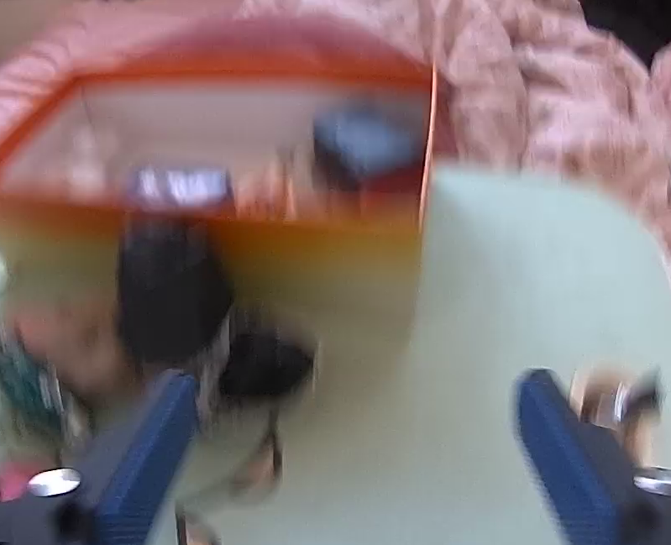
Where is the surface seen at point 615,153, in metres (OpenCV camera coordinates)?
(0.273, -0.113, 0.441)

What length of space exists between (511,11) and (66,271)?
66.9 cm

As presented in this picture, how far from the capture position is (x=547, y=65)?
572 mm

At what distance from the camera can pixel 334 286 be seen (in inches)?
8.62

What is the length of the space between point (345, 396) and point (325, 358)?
0.02 metres

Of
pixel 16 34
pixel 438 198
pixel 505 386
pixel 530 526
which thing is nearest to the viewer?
pixel 530 526

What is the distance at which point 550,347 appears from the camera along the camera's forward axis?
224 millimetres

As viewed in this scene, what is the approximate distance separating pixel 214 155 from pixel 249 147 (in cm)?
2.5

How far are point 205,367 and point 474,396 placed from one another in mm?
111

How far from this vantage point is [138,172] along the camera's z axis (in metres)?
0.31

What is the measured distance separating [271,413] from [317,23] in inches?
12.75

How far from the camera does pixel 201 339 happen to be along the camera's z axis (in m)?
0.18

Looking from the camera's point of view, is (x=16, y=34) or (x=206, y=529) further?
(x=16, y=34)

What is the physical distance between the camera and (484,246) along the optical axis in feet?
0.89

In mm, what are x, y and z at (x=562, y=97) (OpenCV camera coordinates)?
(256, -195, 520)

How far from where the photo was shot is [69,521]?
0.219ft

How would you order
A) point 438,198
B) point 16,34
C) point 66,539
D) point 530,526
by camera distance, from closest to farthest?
point 66,539 < point 530,526 < point 438,198 < point 16,34

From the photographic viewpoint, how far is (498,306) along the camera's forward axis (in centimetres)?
24.3

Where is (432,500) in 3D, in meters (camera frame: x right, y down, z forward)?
(0.036, 0.087, 0.180)

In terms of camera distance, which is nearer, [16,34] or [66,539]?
[66,539]

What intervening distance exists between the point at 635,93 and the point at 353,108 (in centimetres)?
44.1

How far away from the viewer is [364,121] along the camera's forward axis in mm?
271

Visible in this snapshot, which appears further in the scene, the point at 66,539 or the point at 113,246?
the point at 113,246
